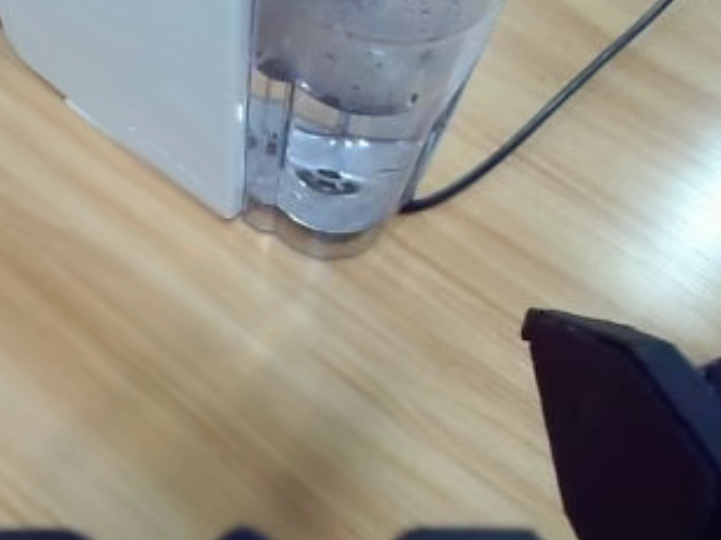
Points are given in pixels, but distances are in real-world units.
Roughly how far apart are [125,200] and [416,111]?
0.168m

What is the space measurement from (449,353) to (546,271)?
75 mm

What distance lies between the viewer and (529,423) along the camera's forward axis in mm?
346

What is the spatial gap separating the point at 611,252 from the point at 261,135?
0.204 metres

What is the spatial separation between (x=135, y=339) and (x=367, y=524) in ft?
0.465

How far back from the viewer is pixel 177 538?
0.936 ft

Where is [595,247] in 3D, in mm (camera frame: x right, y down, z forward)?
(124, -10, 406)

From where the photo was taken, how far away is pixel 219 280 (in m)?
0.355

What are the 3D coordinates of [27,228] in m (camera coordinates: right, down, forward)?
(-0.174, -0.023, 0.349)

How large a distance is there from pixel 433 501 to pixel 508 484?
37 millimetres

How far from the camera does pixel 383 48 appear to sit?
253 millimetres

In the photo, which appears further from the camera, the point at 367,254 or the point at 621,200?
the point at 621,200

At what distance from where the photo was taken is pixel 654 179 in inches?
17.21

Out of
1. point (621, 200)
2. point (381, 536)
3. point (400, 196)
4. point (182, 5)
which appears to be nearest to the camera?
point (182, 5)

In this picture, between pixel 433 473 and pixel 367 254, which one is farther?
pixel 367 254

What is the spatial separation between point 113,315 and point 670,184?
31.8 centimetres

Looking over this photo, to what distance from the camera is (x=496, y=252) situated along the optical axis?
393mm

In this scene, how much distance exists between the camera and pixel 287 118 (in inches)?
11.81

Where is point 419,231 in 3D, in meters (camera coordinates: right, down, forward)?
(0.031, -0.020, 0.392)

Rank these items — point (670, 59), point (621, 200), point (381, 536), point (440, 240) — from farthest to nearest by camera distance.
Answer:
point (670, 59), point (621, 200), point (440, 240), point (381, 536)

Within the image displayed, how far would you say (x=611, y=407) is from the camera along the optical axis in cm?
10.0

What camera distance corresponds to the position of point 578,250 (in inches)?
15.88

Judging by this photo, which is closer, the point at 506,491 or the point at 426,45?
the point at 426,45
